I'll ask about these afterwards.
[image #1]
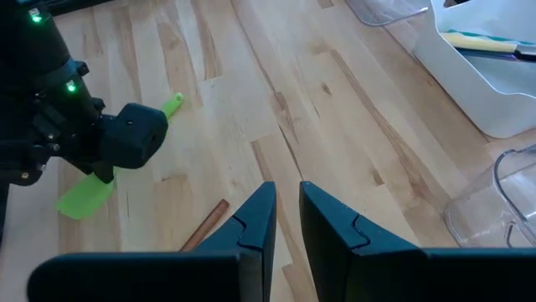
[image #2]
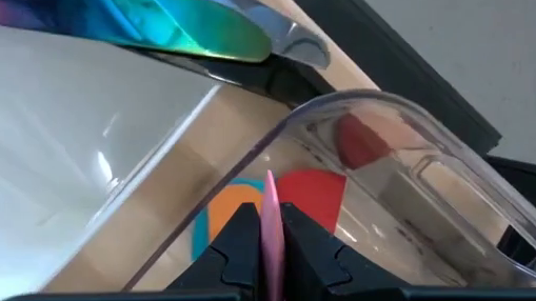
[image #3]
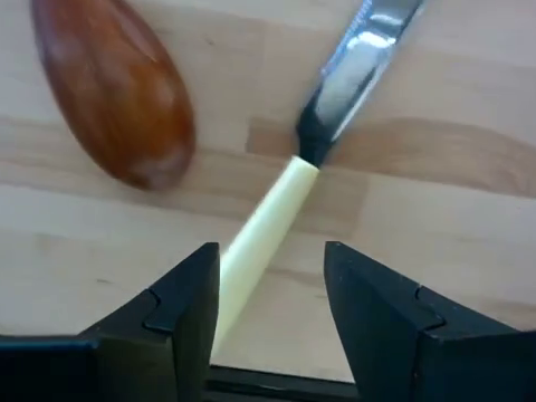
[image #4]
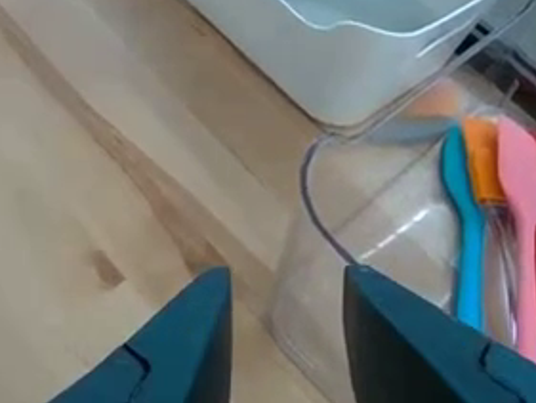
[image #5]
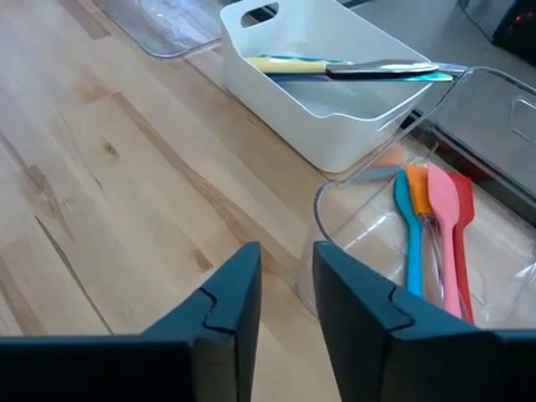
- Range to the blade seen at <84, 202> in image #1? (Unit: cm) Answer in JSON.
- {"estimate_cm": 33.0}
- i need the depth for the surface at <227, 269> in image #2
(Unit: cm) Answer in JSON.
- {"estimate_cm": 6.4}
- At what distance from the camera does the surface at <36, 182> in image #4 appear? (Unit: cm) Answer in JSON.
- {"estimate_cm": 30.1}
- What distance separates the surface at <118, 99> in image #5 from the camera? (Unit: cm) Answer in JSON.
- {"estimate_cm": 37.9}
